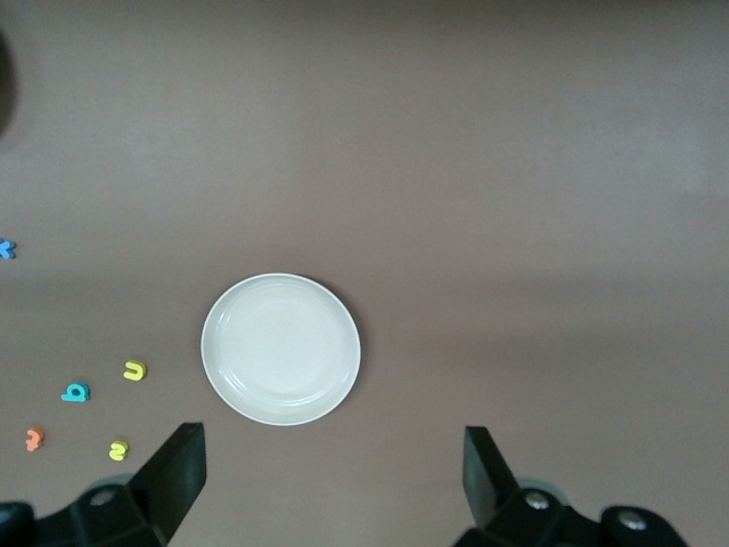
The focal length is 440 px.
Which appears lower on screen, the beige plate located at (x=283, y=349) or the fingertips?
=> The fingertips are lower in the photo.
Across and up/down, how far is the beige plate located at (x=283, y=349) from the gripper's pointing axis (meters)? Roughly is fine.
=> Move 0.09 meters to the left and 0.08 meters down.
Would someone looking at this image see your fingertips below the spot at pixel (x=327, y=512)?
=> No.
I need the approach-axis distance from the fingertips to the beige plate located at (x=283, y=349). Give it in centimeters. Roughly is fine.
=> Roughly 40 centimeters.
